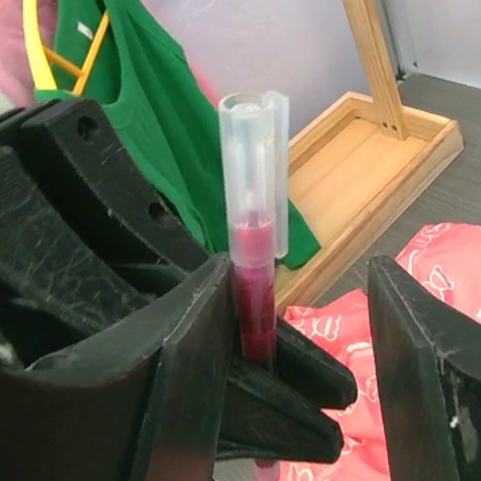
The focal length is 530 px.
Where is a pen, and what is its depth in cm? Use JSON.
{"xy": [254, 119], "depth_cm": 10.7}
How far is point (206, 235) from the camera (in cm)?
56.2
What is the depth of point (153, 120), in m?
0.551
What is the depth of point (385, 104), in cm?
84.3
